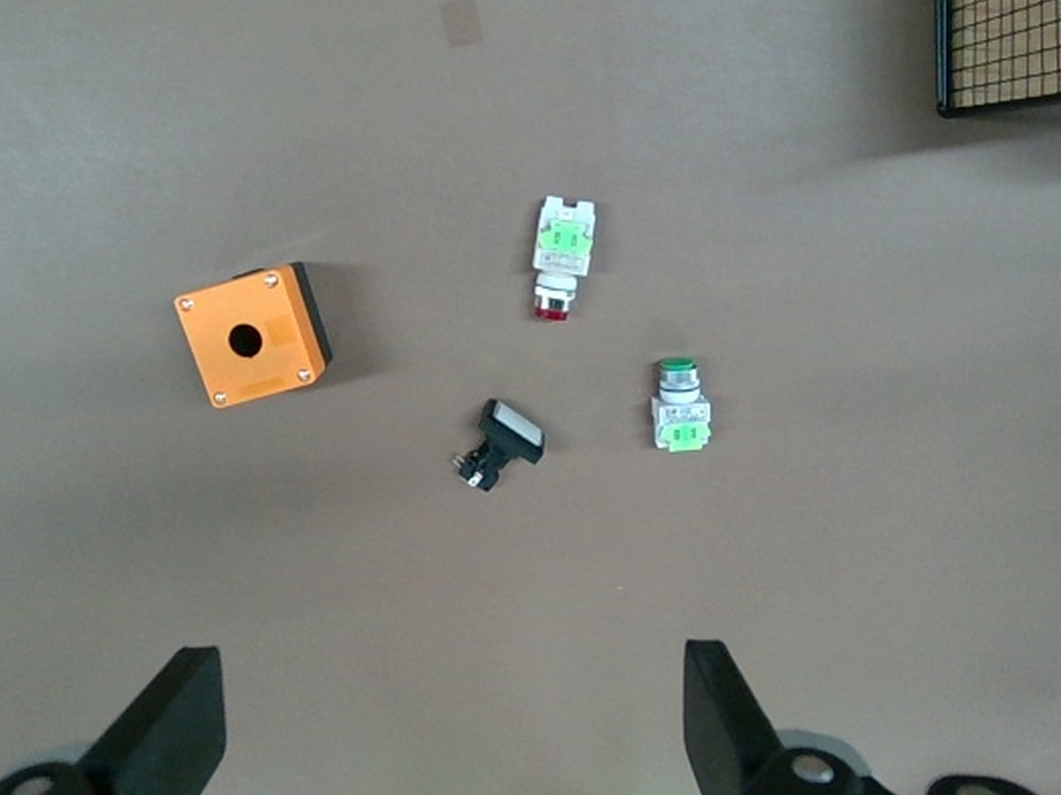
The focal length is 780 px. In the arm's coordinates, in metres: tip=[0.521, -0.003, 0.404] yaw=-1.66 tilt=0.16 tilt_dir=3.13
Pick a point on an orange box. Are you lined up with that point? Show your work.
Orange box: pixel (253, 327)
Going straight down, the gripper lands at: (486, 314)
Offset right in the image ~ -0.150 m
Offset up in the image ~ 0.006 m
Image right, in the arm's axes = (cos(yaw), sin(yaw)) = (cos(-1.66), sin(-1.66)) = (-0.089, -0.996)
Image up, in the arm's axes = (-sin(yaw), cos(yaw)) = (0.996, -0.089)
Move = offset right * image right + offset up * image up = -0.150 * (-0.089, -0.996) + 0.006 * (0.996, -0.089) = (0.019, 0.149) m
Target = tip + move = (0.521, -0.003) + (0.019, 0.149) = (0.540, 0.146) m
Length of the move = sqrt(0.019**2 + 0.149**2) = 0.150 m
Lined up (within 0.02 m)? 0.150 >= 0.02, so no
